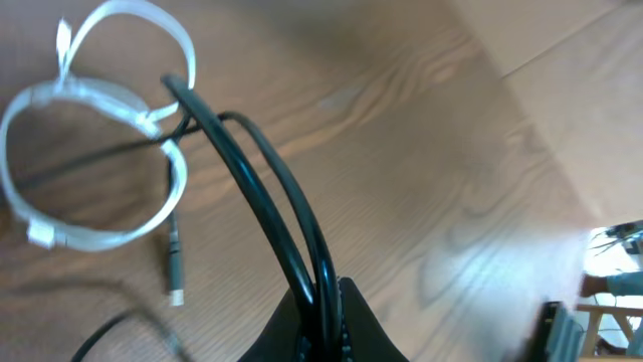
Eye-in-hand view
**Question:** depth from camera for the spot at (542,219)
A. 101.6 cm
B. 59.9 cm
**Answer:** B.

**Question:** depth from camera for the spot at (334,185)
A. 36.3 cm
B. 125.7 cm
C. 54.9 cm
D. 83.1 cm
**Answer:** A.

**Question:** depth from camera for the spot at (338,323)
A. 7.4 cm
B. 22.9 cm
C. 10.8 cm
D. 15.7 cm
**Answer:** A.

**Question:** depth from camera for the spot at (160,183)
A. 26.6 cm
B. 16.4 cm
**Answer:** A.

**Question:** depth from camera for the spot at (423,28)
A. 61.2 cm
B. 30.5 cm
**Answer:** A.

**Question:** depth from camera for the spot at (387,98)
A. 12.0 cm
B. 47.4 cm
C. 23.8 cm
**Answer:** B.

